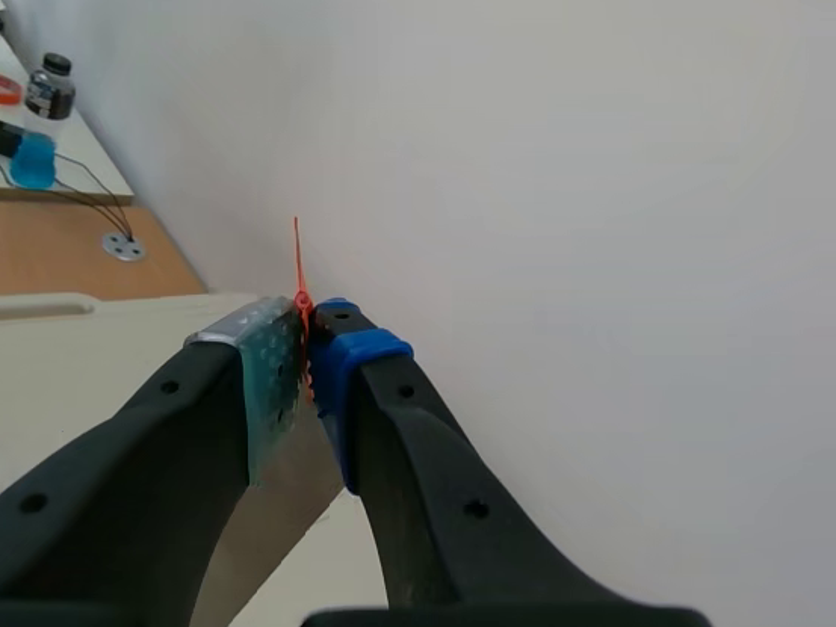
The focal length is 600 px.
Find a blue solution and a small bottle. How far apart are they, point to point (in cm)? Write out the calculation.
Blue solution: at (32, 163), depth ≈ 97.6 cm
Small bottle: at (49, 95), depth ≈ 90.1 cm
Gap in the image plane ≈ 11.0 cm
Depth gap = 97.6 - 90.1 = 7.5 cm
Total distance = √(gap in the image plane² + depth gap²) = √(11.0² + 7.5²) = 13.3 cm
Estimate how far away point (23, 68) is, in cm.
129.2
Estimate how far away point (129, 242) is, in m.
1.026
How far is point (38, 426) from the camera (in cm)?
44.5
